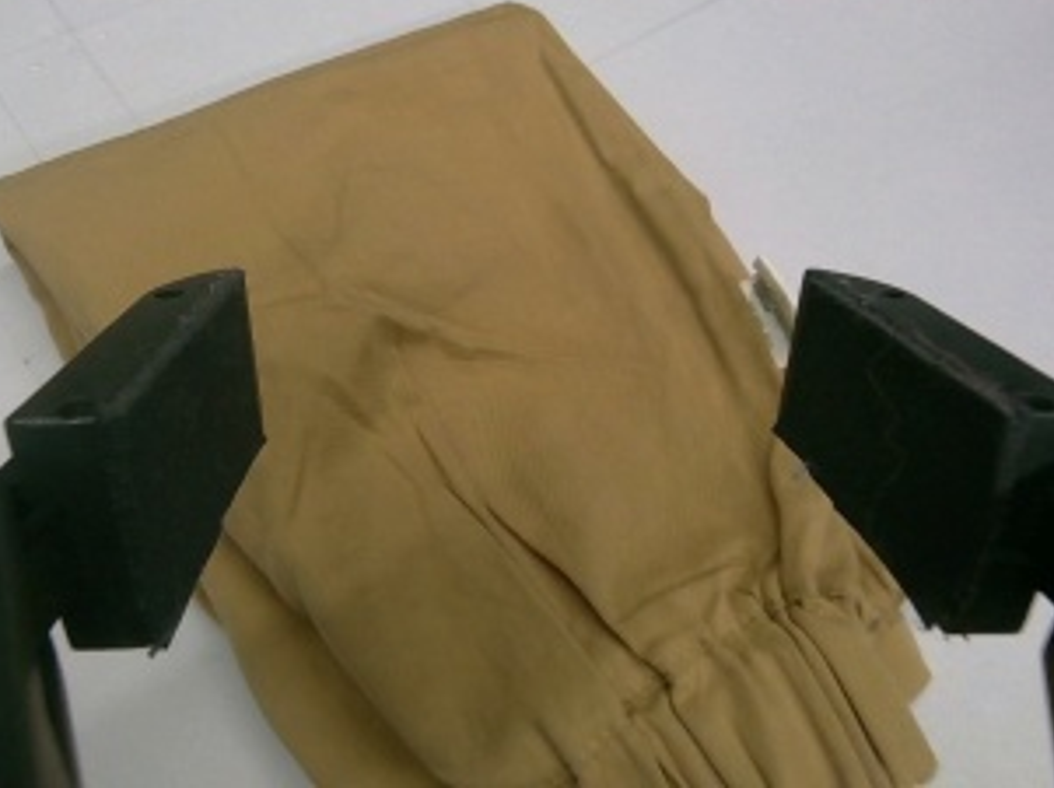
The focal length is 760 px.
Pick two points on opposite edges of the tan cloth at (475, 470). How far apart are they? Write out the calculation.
Physical size ≈ 14.2 cm
Opposite edges: (220, 612), (749, 319)
Apparent size = √((749 - 220)² + (612 - 319)²) = 605 px
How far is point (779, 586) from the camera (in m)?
0.16
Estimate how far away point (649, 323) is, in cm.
19.4
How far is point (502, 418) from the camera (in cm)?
17.8
